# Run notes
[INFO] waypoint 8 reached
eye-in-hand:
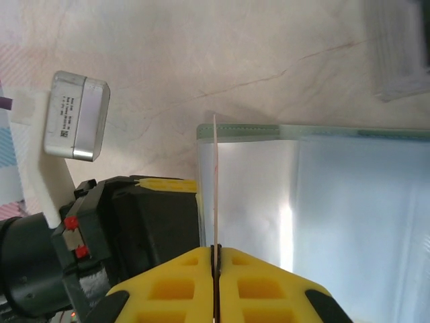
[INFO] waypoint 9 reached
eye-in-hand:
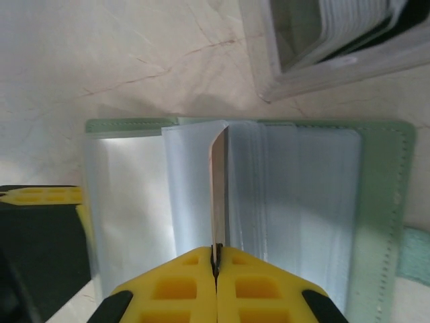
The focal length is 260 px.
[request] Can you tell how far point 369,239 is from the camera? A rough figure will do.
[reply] 111 millimeters from the camera.
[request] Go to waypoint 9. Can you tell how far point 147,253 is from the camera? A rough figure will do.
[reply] 153 millimeters or so.
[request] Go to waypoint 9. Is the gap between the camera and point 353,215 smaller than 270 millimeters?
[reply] yes
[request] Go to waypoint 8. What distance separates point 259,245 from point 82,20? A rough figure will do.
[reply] Roughly 285 millimeters in a straight line.
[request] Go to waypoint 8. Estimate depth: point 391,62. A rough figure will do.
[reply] 117 millimeters, roughly.
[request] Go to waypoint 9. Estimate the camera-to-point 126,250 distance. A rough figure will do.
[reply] Somewhere near 148 millimeters.
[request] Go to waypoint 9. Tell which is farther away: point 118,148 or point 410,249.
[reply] Point 118,148 is deeper.
